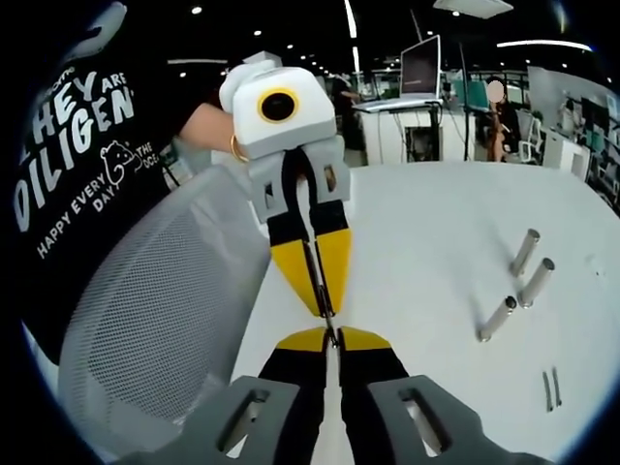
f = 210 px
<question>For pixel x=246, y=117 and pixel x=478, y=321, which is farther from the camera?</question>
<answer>pixel x=478, y=321</answer>
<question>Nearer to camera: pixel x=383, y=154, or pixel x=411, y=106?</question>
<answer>pixel x=411, y=106</answer>
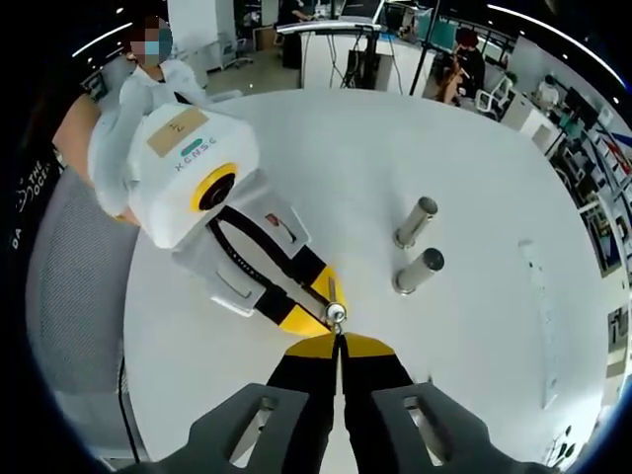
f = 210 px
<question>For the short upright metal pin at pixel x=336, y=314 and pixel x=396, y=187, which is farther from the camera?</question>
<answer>pixel x=396, y=187</answer>
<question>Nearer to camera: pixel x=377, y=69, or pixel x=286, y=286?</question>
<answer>pixel x=286, y=286</answer>
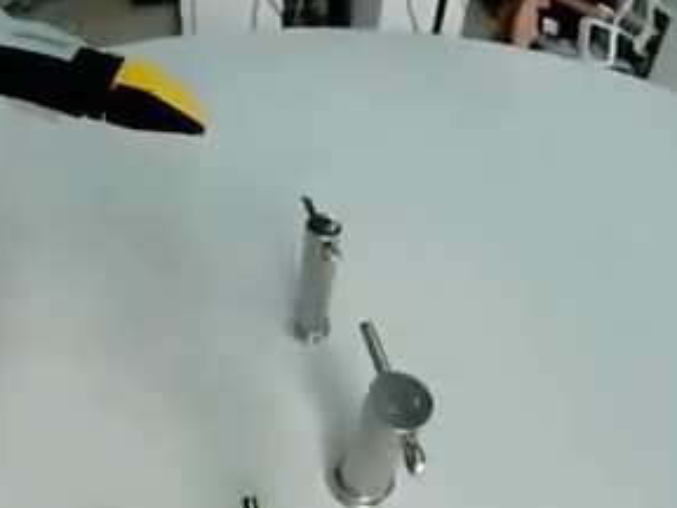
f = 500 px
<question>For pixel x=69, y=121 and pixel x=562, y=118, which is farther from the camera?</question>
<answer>pixel x=562, y=118</answer>
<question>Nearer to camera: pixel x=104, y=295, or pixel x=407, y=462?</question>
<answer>pixel x=407, y=462</answer>
